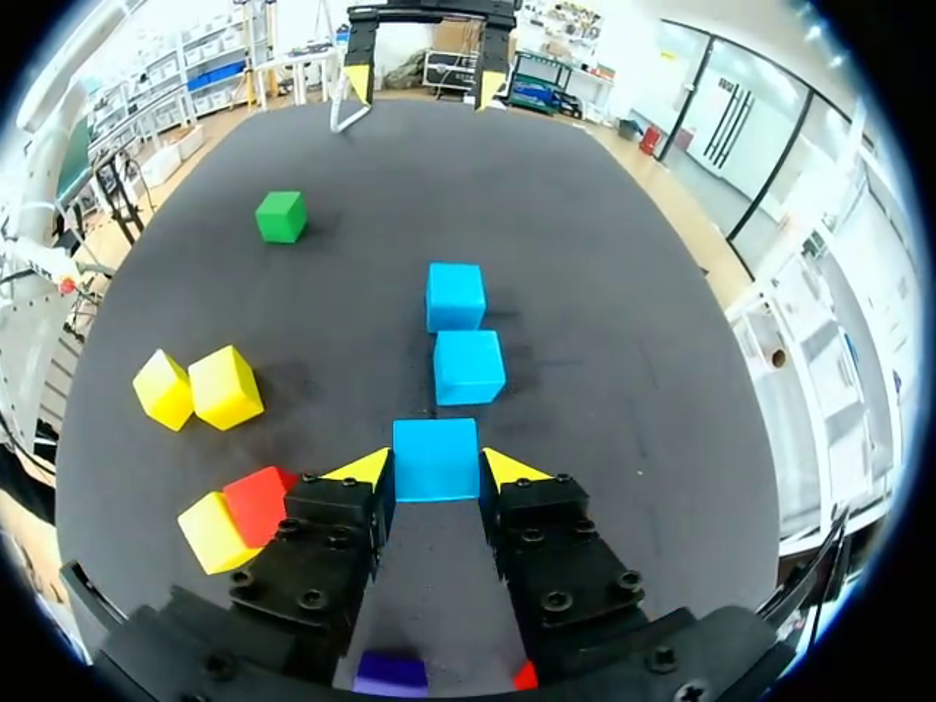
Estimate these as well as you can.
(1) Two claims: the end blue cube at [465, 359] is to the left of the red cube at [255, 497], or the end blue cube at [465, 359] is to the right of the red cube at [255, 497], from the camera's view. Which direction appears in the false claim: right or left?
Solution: Left
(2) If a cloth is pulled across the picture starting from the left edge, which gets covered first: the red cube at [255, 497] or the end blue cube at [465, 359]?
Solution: The red cube
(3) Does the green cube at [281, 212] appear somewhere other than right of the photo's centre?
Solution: Yes
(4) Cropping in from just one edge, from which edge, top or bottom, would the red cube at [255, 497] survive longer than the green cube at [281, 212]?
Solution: Top
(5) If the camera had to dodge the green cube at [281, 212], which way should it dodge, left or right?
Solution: Right
